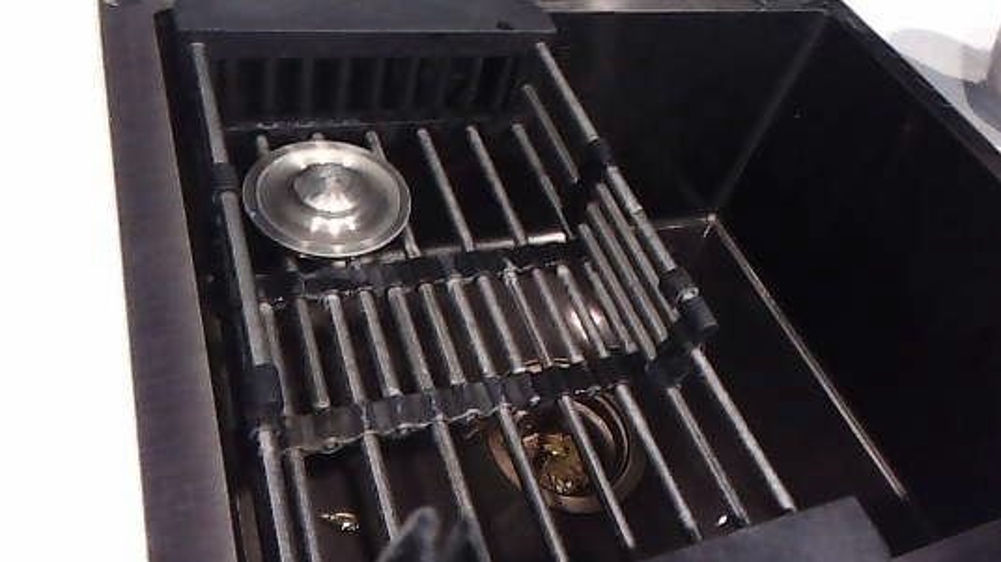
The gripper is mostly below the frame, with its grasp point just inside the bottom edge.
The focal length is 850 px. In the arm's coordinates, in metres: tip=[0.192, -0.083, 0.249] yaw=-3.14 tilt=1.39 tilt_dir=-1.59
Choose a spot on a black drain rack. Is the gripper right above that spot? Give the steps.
Black drain rack: at (544, 295)
Where the gripper would land: below the image
Gap right in the image ≈ 0.057 m
Gap up in the image ≈ 0.272 m
Image right, in the arm's axes = (cos(yaw), sin(yaw)) = (cos(-3.14), sin(-3.14)) = (-1.000, -0.002)
Image up, in the arm's axes = (-sin(yaw), cos(yaw)) = (0.002, -1.000)
Move = gap right × image right + gap up × image up = 0.057 × (-1.000, -0.002) + 0.272 × (0.002, -1.000) = (-0.056, -0.272) m
Target = tip + move = (0.192, -0.083) + (-0.056, -0.272) = (0.136, -0.355) m
Length of the move = √((-0.056)² + (-0.272)²) = 0.278 m
Lined up (within 0.02 m)? 0.278 ≥ 0.02, so no
